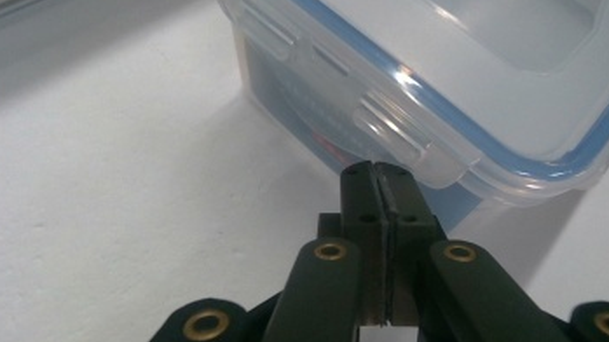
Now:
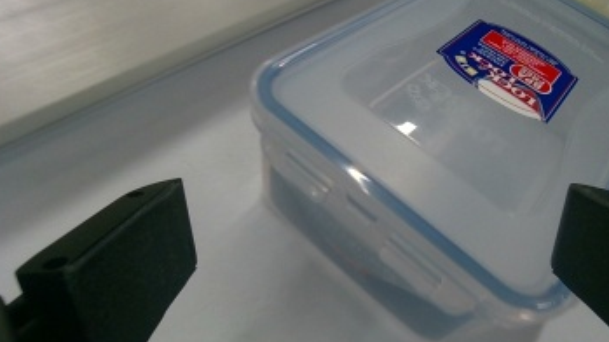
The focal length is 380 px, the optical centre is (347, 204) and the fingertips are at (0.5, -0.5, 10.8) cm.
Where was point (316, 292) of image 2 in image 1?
[300, 190]
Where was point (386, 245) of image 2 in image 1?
[360, 105]
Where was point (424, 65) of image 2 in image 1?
out of view
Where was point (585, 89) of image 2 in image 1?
out of view
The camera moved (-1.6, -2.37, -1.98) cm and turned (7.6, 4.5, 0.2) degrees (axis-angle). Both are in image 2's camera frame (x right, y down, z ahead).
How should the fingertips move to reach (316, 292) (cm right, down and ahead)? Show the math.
Match in image 1: (300, 190)
Lens distortion: small
Corrected for the turn = (300, 190) rotated by (-7.6, -4.5, -0.2) degrees = (269, 241)
Disparity in y = 241 − 292 = -51 px
Pixels from centre = 241 − 204 = 37 px
Depth = (focal length × move down − pixels from centre × move ahead) ÷ disparity = (380 × (-2.37) − 37 × (-1.98)) ÷ (-51) = (-900.6 − (-73.26)) ÷ (-51) = -827.34 ÷ (-51) = 16.2 cm
Right of the camera = (x − centre x) × depth ÷ focal length = (316 − 347) × 16.2 ÷ 380 = -1.3 cm
Down from the camera = (y − centre y) × depth ÷ focal length = (292 − 204) × 16.2 ÷ 380 = 3.8 cm
Offset = (right, down, depth) − fingertips = (-1.3, 3.8, 16.2) − (0.5, -0.5, 10.8) = (-1.8, 4.3, 5.4) cm
Between the fingers? no
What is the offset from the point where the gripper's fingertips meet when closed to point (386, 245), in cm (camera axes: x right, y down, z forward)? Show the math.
Match in image 1: (360, 105)
Lens distortion: small
Corrected for the turn = (360, 105) rotated by (-7.6, -4.5, -0.2) degrees = (330, 157)
Disparity in y = 157 − 245 = -88 px
Pixels from centre = 157 − 204 = -47 px
Depth = (focal length × move down − pixels from centre × move ahead) ÷ disparity = (380 × (-2.37) − (-47) × (-1.98)) ÷ (-88) = (-900.6 − 93.06) ÷ (-88) = -993.66 ÷ (-88) = 11.3 cm
Right of the camera = (x − centre x) × depth ÷ focal length = (386 − 347) × 11.3 ÷ 380 = 1.2 cm
Down from the camera = (y − centre y) × depth ÷ focal length = (245 − 204) × 11.3 ÷ 380 = 1.2 cm
Offset = (right, down, depth) − fingertips = (1.2, 1.2, 11.3) − (0.5, -0.5, 10.8) = (0.7, 1.7, 0.5) cm
Between the fingers? maybe
